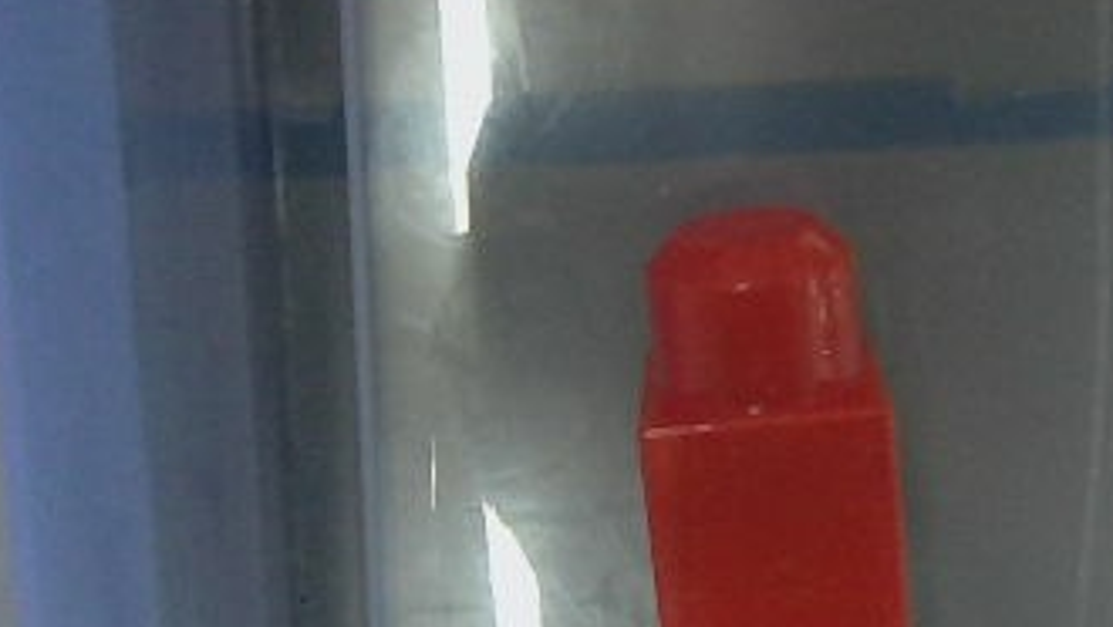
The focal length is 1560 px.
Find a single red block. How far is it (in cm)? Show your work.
Pixel: (777, 466)
Opposite edges: (643, 466), (898, 443)
Size in the image = sqrt((898 - 643)**2 + (466 - 443)**2) = 256 px
Real size ~ 3.1 cm
Depth = focal length * real size / size in the image = 1560 * 3.1 / 256 = 18.9 cm
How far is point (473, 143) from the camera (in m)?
0.217
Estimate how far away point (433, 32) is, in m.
0.213
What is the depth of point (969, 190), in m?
0.220
